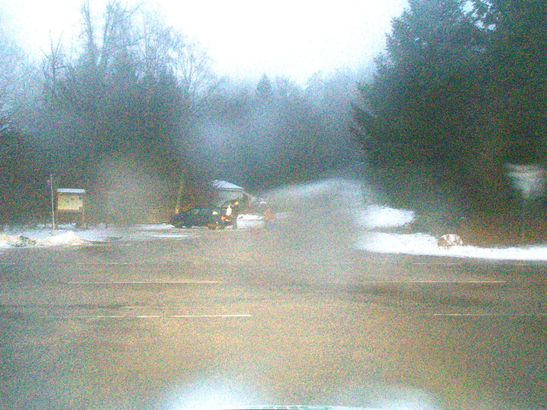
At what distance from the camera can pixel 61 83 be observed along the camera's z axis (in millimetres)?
32516

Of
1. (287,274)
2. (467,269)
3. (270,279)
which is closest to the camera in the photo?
(270,279)

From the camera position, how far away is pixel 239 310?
319 inches

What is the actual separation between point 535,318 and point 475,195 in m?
29.8

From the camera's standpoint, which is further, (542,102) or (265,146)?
(265,146)

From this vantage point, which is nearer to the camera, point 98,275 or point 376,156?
point 98,275

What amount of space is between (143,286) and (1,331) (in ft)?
12.2

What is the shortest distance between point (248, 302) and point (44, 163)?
92.1 ft

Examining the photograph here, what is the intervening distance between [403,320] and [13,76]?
2332 centimetres

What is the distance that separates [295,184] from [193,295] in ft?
196

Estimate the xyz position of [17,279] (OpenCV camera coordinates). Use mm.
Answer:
(-5068, 1402, 10803)

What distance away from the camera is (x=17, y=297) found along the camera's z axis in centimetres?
892

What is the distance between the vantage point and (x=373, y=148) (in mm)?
38706

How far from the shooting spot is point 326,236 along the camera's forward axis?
29805 mm

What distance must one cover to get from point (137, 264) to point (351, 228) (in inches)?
1036

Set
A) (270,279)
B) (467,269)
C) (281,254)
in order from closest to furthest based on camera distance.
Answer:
(270,279) → (467,269) → (281,254)

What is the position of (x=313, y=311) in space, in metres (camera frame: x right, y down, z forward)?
(0.58, 1.47, 7.99)

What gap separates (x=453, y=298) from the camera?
9357 mm

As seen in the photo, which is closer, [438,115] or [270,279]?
[270,279]

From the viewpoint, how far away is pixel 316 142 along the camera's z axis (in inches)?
2659

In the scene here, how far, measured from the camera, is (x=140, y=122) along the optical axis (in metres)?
37.1

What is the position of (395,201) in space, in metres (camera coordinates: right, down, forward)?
(7.88, -0.22, 36.03)

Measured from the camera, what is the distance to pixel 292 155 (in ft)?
225
